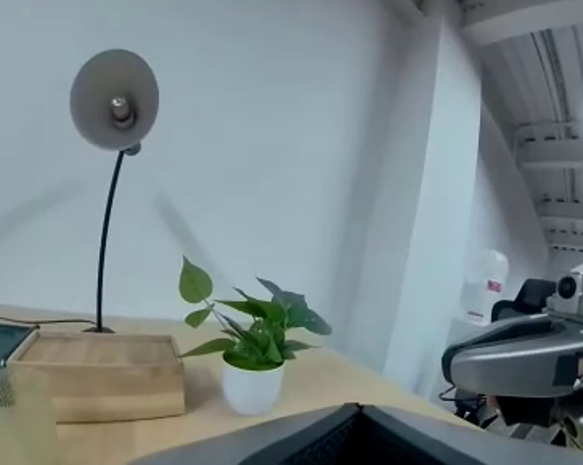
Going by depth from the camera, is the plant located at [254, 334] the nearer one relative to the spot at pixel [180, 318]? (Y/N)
Y
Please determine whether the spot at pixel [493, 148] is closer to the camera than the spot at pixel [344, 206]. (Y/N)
N
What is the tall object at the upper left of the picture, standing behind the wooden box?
A desk lamp
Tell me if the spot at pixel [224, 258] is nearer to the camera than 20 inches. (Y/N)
N
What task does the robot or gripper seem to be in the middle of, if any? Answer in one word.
Unclear
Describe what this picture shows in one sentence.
A desk lamp, a wooden box and a leafy green plant in a white pot sit on a light wooden surface against a pale wall, with grey machinery at the right.
